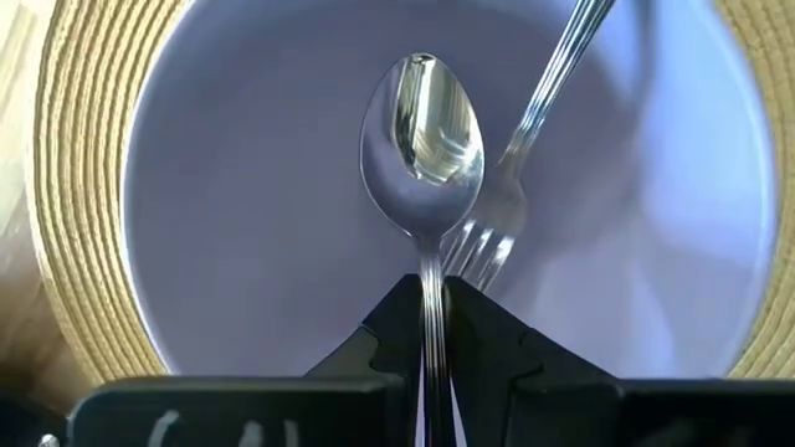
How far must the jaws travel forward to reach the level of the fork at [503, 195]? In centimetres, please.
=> It's 5.2 cm.
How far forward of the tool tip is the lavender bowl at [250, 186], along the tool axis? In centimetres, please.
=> 3.9 cm from the fingertips.
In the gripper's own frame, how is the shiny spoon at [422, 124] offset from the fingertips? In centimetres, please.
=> Move 0.3 cm left, 4.3 cm up and 2.6 cm forward.
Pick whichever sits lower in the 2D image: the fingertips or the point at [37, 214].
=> In the 2D image, the fingertips appear lower than the point at [37, 214].
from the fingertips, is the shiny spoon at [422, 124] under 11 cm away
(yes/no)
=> yes
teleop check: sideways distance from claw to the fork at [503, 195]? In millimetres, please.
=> Best guess: 29 mm right.
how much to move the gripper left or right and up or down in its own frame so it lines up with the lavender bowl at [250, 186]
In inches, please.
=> You'd move 2.4 in left and 0.8 in up.
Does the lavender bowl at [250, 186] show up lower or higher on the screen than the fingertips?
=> The lavender bowl at [250, 186] is higher in the picture.
